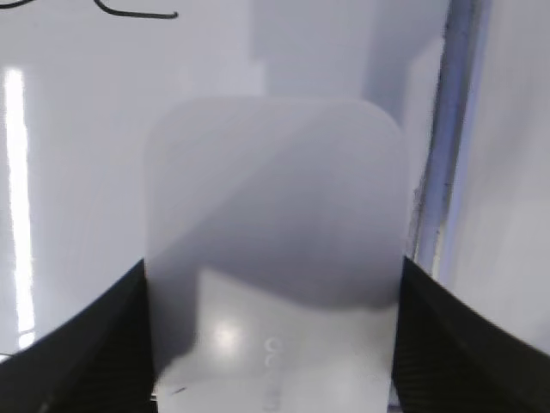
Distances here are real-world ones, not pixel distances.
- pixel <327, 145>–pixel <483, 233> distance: 6.9 inches
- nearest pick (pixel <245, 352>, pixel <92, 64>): pixel <245, 352>
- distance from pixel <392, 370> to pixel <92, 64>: 7.6 inches
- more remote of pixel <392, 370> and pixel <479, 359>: pixel <392, 370>
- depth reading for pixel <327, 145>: 3.8 inches
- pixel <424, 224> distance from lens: 8.9 inches
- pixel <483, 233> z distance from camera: 9.2 inches
